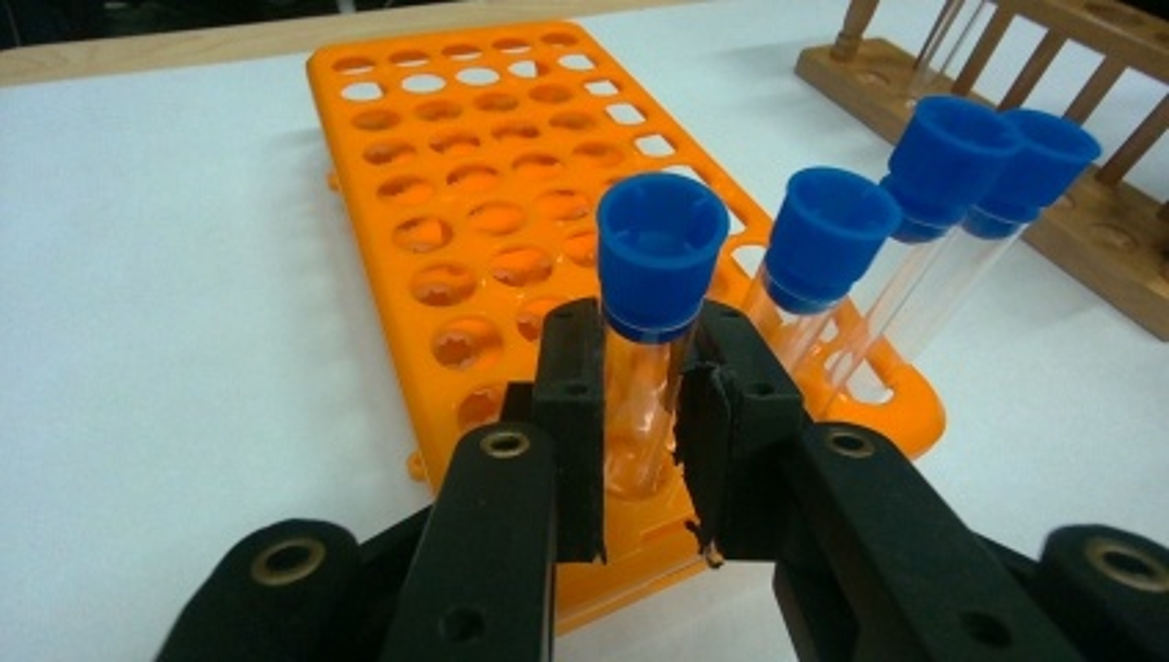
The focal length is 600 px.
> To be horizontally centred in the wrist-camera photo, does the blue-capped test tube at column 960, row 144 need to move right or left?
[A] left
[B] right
A
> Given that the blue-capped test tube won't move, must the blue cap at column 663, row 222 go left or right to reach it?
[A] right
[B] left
A
